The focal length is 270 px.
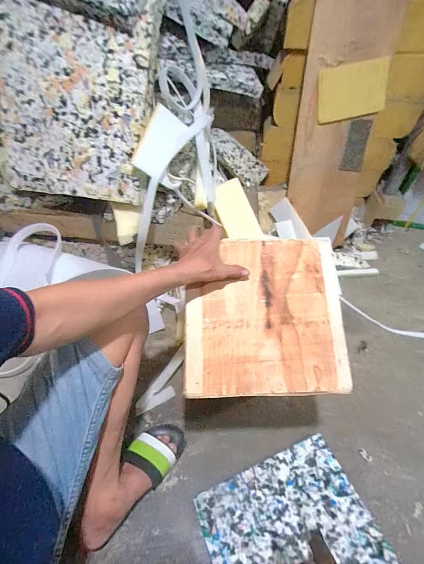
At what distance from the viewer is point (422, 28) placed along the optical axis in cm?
82.5

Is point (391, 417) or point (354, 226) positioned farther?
point (354, 226)

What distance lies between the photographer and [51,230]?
92.3cm

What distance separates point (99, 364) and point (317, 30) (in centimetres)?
108.8

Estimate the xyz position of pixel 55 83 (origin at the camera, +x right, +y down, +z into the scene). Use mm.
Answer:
(-416, -527, 723)

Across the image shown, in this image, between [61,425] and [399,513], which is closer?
[61,425]

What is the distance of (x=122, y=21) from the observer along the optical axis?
2.091 feet

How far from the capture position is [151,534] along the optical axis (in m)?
0.557

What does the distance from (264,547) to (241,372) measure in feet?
1.192

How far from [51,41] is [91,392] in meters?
0.860

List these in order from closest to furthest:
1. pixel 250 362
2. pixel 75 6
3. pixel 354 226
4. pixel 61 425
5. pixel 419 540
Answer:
pixel 61 425, pixel 250 362, pixel 419 540, pixel 75 6, pixel 354 226

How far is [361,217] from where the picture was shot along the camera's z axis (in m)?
1.170

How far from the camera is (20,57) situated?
0.731 meters

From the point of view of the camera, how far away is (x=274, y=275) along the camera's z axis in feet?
1.776

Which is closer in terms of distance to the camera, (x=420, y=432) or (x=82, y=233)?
(x=420, y=432)

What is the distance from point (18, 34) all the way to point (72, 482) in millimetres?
1064

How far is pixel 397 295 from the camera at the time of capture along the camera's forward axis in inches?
39.74

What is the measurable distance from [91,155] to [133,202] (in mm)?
168

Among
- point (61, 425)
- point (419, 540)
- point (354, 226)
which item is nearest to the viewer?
point (61, 425)

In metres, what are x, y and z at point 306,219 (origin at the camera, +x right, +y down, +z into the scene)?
(0.389, -0.258, 1.124)

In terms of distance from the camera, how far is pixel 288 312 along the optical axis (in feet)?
1.713

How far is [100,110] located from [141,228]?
32.9 centimetres

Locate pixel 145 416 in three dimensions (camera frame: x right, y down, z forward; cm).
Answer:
(-17.3, 34.8, 70.6)
